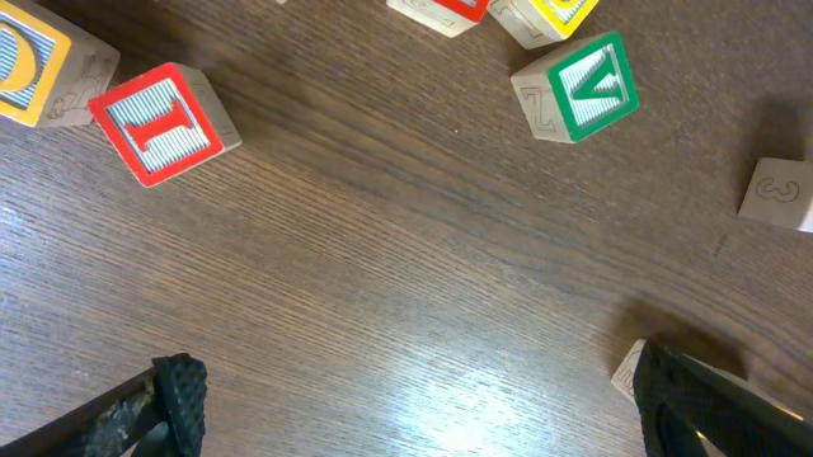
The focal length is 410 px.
The distance separating the yellow corner block at pixel [20, 78] from the fingertips is 14 cm.
Aligning the fingers with the cube at pixel [574, 88], as seen in the wrist camera, takes a vertical move of 5 cm up.
The gripper's remaining advance to be level with the cube at pixel [574, 88] is 8 cm.
